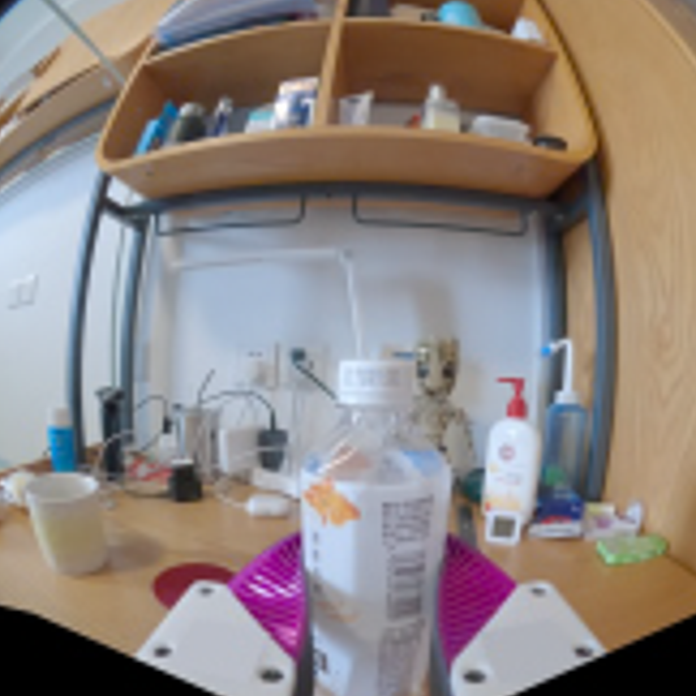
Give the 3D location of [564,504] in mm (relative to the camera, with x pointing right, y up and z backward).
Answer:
(305, -216, -430)

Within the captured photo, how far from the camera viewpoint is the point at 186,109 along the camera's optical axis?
526 mm

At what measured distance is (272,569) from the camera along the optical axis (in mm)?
99

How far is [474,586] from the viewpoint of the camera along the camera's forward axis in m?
0.088

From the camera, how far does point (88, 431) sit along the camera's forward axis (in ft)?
2.449

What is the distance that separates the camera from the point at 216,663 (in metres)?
0.053

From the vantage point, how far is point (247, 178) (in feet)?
1.926

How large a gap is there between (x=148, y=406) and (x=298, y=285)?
16.21 inches

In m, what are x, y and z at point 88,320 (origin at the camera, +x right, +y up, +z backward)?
(-0.645, 0.084, -0.762)

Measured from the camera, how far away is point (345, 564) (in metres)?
0.095

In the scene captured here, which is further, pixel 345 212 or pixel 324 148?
pixel 345 212

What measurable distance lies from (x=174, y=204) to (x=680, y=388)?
85.8cm

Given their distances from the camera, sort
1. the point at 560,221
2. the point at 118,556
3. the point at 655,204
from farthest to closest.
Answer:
the point at 560,221
the point at 655,204
the point at 118,556

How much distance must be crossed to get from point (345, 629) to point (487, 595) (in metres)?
0.047

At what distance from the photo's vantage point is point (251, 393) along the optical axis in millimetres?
705

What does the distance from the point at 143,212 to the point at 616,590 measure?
93.3 cm

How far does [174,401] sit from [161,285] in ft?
0.822

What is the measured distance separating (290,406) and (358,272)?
28.3cm

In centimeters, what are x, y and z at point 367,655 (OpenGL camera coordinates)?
(0.5, -10.1, -9.3)

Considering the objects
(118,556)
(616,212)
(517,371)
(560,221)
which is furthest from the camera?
(517,371)

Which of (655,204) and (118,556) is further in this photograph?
(655,204)

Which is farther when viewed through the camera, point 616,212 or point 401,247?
point 401,247

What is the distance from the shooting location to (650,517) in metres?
0.320
